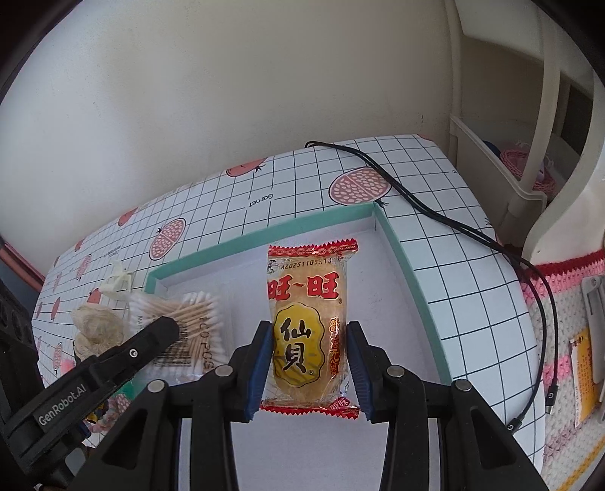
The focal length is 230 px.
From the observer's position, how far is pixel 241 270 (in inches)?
7.98

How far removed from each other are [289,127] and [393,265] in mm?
308

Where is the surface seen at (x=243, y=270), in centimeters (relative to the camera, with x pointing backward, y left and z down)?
(-20.2, 5.5, 0.5)

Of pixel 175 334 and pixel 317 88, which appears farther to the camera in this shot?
pixel 317 88

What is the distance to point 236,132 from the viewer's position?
13.72 inches

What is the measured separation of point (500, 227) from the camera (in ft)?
0.747

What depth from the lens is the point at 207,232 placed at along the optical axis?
25.7 cm

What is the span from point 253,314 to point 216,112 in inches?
13.65

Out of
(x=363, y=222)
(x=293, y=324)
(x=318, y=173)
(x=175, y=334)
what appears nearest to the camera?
(x=293, y=324)

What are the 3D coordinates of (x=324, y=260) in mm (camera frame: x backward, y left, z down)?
(-121, -10, -2)

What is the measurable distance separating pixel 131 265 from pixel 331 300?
1.031 feet

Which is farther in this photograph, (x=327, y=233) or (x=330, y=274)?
(x=327, y=233)

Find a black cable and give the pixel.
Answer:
(454,223)

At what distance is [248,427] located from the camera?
5.11 inches

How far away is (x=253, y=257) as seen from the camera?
7.97 inches

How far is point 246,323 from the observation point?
17.4cm

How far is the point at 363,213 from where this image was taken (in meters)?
0.181

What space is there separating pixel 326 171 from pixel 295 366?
0.227m
